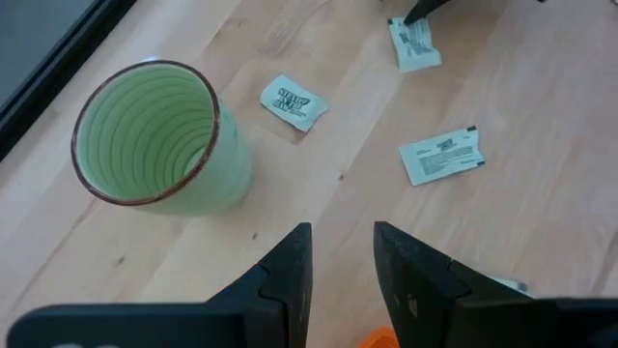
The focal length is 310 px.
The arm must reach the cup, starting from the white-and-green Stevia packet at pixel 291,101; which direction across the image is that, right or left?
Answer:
left
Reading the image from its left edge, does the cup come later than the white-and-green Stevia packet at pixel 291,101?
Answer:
no
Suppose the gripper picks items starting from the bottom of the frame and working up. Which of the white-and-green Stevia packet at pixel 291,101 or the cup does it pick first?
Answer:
the cup
